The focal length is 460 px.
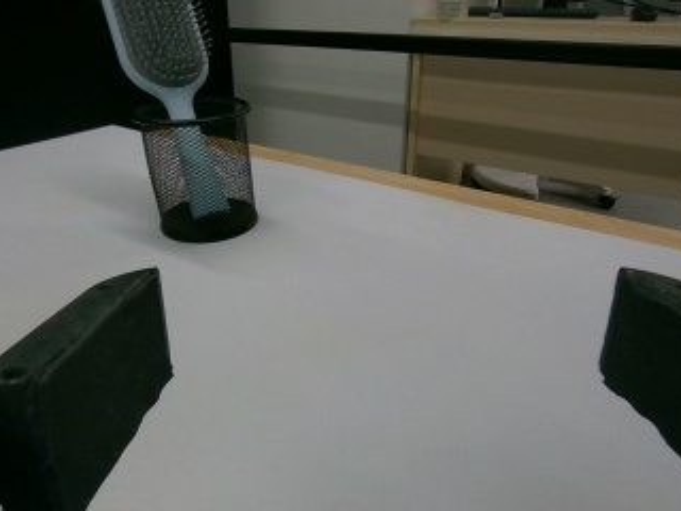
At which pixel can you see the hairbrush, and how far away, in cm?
(162,54), 36.3 cm

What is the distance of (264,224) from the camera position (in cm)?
40.1

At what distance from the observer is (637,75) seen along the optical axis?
1155 millimetres

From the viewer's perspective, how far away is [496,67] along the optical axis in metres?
1.333

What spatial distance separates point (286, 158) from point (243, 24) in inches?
52.54

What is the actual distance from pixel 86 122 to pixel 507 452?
1229mm

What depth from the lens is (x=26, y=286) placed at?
1.032ft

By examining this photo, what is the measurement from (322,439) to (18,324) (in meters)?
0.203

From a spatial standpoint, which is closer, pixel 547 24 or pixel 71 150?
pixel 71 150

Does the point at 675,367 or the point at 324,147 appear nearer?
the point at 675,367

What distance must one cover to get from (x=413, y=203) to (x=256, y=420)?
28.2 cm

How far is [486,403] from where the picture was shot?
0.223 metres

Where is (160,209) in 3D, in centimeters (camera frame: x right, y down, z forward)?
(-14.5, -3.7, 37.3)

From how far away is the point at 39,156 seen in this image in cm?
57.5

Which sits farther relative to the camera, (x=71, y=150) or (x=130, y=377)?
(x=71, y=150)

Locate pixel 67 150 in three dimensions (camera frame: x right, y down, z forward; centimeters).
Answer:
(-35.6, -13.7, 60.0)

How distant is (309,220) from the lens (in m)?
0.410

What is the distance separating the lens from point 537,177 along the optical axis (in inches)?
79.90
